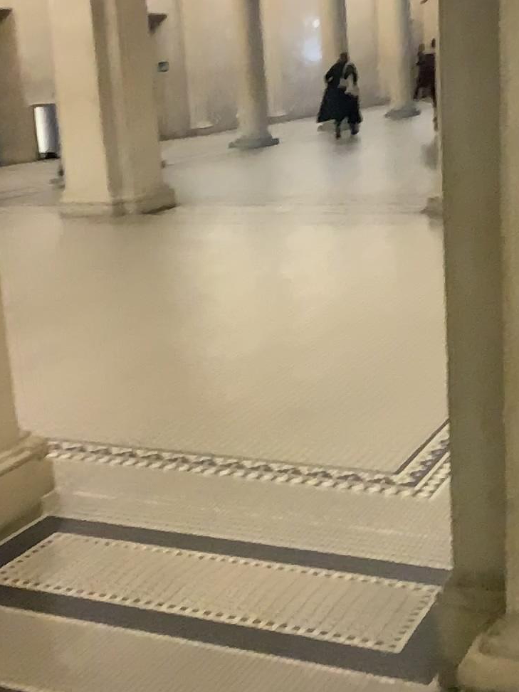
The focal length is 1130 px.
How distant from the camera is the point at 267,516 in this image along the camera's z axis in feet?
12.9

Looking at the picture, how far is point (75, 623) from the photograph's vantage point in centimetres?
325

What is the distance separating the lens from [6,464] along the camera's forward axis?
3.95 metres

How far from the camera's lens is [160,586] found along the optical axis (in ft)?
11.3

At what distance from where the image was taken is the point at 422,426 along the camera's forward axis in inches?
186

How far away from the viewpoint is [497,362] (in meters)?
2.46

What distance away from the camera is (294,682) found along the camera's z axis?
2.86m
